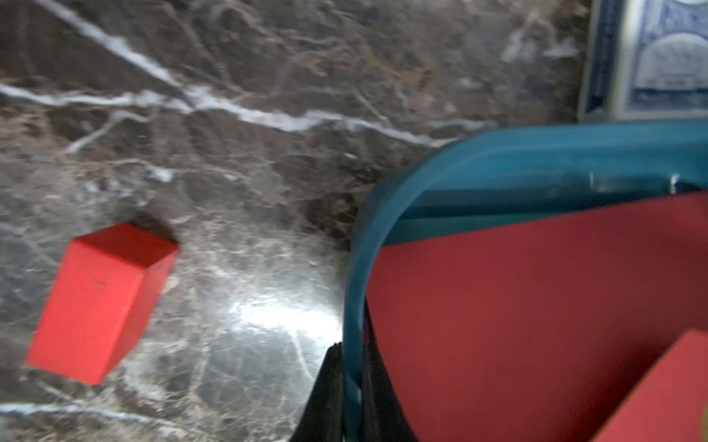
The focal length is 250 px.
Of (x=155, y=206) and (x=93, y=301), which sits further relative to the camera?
(x=155, y=206)

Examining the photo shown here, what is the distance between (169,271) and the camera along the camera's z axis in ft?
0.428

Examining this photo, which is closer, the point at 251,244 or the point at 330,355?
the point at 330,355

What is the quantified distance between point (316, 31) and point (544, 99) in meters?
0.129

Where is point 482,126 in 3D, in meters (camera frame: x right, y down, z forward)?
(0.075, -0.046, 0.138)

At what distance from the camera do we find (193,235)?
130 mm

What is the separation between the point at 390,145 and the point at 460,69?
5.2 centimetres

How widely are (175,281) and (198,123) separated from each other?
0.079 m

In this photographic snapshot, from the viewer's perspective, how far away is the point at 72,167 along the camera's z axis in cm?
11.8

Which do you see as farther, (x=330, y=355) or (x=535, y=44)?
(x=535, y=44)

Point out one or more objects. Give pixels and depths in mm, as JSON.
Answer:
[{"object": "small red block", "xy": [100, 302], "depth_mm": 102}]

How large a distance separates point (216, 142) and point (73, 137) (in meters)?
0.064

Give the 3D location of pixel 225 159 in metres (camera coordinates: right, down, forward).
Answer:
(-0.062, -0.026, 0.126)

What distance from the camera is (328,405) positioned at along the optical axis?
0.065 metres

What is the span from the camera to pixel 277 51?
0.120 metres

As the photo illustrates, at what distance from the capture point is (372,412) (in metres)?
0.064

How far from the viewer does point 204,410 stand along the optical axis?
14.9 centimetres

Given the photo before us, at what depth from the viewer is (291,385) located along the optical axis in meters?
0.153
